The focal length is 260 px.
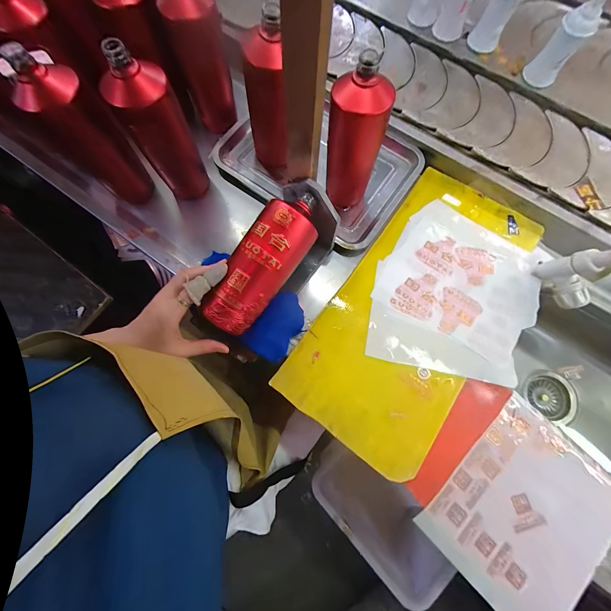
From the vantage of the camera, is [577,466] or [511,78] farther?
[511,78]

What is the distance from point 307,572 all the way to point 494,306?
1153 mm

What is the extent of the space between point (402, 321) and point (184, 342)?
1.083ft

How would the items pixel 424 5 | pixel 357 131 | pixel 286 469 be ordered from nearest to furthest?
pixel 357 131
pixel 286 469
pixel 424 5

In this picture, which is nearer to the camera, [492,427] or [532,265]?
[492,427]

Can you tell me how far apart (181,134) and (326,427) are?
507mm

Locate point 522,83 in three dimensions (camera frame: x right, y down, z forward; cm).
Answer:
(44.1, -45.0, 52.9)

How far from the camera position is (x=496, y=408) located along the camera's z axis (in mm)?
397

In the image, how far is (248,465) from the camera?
1.255 ft

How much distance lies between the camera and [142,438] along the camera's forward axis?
20.9 centimetres

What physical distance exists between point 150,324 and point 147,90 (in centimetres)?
28.8

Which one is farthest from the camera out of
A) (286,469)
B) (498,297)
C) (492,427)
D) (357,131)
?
(286,469)

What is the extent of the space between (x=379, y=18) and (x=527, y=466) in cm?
90.7

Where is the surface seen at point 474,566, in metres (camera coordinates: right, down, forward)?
(0.225, 0.347, 0.347)

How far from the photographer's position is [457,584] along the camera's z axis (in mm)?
820

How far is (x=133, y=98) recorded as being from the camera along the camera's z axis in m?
0.32

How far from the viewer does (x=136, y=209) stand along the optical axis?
0.49 meters

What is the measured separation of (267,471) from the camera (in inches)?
17.31

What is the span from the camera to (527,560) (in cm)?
35.1

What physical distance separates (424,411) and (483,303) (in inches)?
8.17

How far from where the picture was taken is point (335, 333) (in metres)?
0.42

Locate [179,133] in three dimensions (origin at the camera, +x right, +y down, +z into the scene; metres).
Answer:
(-0.198, -0.272, 0.411)
